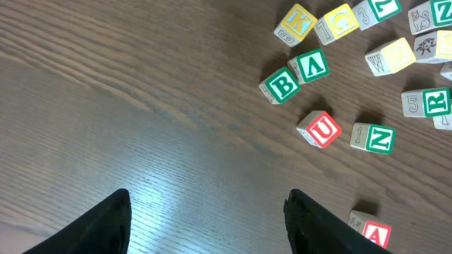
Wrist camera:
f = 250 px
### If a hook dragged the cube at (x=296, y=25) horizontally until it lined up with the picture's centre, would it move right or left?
Left

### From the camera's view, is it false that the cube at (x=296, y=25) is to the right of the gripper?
No

